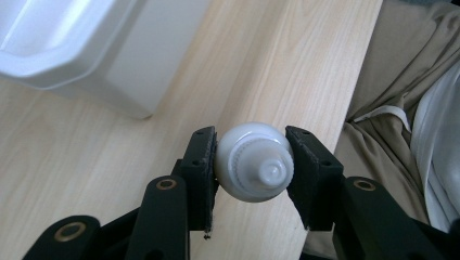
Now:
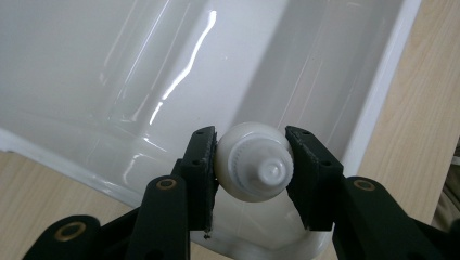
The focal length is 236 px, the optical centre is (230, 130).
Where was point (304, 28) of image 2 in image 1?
out of view
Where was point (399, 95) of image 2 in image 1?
[303, 25]
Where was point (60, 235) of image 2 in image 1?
on the gripper
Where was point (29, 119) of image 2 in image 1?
out of view
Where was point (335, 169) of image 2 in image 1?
on the gripper
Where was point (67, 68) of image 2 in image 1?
out of view
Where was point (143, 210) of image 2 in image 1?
on the gripper
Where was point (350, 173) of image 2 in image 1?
on the gripper
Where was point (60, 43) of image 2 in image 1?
out of view
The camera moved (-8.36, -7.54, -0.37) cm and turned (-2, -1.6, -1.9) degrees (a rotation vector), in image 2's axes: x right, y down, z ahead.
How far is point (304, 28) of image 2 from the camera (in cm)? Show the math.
Match in image 1: out of view, so can't triangulate
Estimated depth ≈ 23.4 cm
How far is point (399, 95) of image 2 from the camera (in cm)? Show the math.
Match in image 1: (303, 25)
Lens distortion: small
Without the rotation = (303, 25) rotated by (2, 1.6, 1.9) degrees = (315, 17)
Disparity in x = 315 − 399 = -84 px
Pixels from centre = 315 − 230 = 85 px
Depth = (focal length × move right − pixels from centre × move ahead) / disparity = (236 × (-8.36) − 85 × (-0.37)) / (-84) = (-1972.96 − (-31.45)) / (-84) = -1941.51 / (-84) = 23.1 cm
